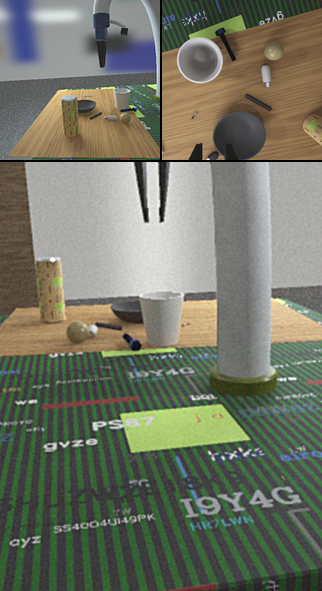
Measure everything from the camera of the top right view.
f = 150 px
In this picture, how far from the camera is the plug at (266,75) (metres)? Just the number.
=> 0.332
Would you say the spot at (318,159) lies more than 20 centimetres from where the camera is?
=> yes
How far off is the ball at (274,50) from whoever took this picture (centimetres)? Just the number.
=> 30.5
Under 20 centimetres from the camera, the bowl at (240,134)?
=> no
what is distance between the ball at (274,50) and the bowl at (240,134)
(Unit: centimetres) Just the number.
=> 21.2
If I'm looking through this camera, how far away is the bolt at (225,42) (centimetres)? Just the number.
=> 31.1
